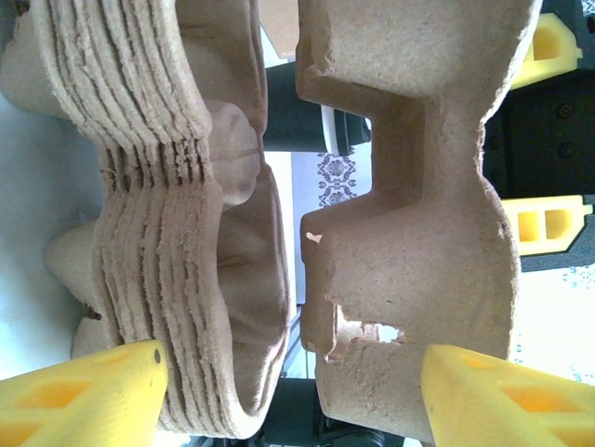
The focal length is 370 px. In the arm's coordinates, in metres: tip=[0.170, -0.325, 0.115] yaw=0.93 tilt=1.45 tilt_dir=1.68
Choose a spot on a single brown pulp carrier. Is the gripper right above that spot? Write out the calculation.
Single brown pulp carrier: pixel (418, 233)
Where the gripper would land: left of the image
Gap right in the image ≈ -0.002 m
Gap up in the image ≈ 0.032 m
Image right, in the arm's axes = (cos(yaw), sin(yaw)) = (cos(0.93), sin(0.93)) = (0.598, 0.802)
Image up, in the arm's axes = (-sin(yaw), cos(yaw)) = (-0.802, 0.598)
Move = gap right × image right + gap up × image up = -0.002 × (0.598, 0.802) + 0.032 × (-0.802, 0.598) = (-0.027, 0.018) m
New position = tip + move = (0.170, -0.325) + (-0.027, 0.018) = (0.143, -0.307) m
Distance to move = √((-0.027)² + 0.018²) = 0.032 m
Lined up (within 0.02 m)? 0.032 ≥ 0.02, so no
